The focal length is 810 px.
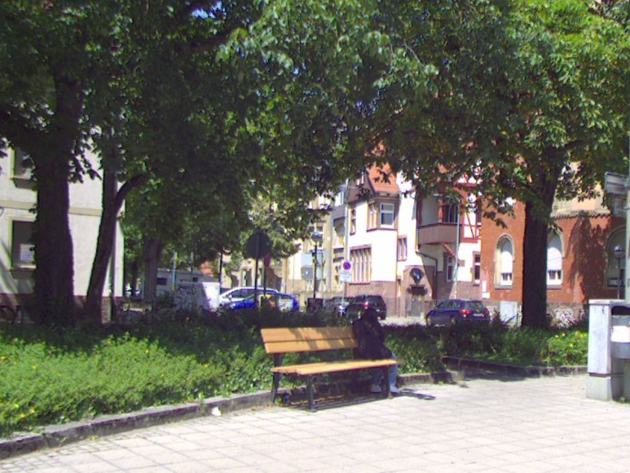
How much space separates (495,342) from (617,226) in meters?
22.6

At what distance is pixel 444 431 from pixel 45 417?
12.0 ft

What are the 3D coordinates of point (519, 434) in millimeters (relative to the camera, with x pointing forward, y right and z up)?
(7758, 2002, -1861)

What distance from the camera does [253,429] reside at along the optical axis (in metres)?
7.29

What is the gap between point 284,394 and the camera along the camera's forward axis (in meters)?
9.14

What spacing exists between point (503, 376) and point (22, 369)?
7.94m

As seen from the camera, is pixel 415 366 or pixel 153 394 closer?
pixel 153 394

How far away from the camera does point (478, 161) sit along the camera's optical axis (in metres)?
15.4

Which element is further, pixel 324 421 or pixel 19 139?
pixel 19 139

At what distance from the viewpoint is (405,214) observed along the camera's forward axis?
2359 inches

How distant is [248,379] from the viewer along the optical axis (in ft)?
29.6

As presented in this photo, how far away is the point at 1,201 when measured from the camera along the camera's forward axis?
27542 millimetres

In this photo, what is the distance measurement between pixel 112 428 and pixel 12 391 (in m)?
0.90

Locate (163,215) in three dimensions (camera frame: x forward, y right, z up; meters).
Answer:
(29.27, -5.44, 0.69)

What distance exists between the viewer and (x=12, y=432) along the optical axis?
6097 millimetres

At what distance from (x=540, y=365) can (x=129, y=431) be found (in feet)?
27.9

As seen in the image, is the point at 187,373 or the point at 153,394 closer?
the point at 153,394

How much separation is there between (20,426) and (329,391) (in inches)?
164

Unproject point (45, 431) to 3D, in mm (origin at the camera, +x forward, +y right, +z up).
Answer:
(6253, -2113, -1468)

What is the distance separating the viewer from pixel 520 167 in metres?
16.8

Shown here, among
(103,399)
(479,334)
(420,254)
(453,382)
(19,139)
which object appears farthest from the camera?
(420,254)

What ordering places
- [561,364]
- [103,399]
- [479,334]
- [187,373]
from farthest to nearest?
[479,334] > [561,364] > [187,373] > [103,399]

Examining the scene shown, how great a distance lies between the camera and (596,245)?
35853 mm
